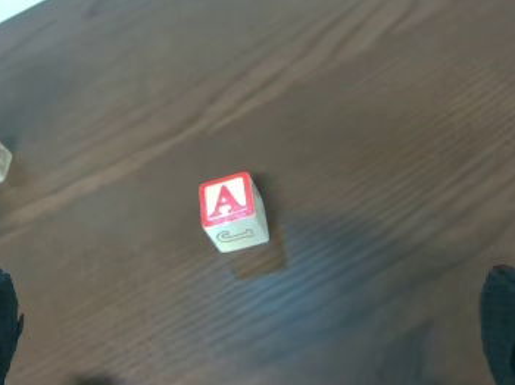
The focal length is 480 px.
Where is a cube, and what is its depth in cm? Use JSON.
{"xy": [231, 200], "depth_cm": 25.9}
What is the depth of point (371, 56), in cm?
34.1
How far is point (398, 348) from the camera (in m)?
0.214
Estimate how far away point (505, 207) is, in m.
0.241
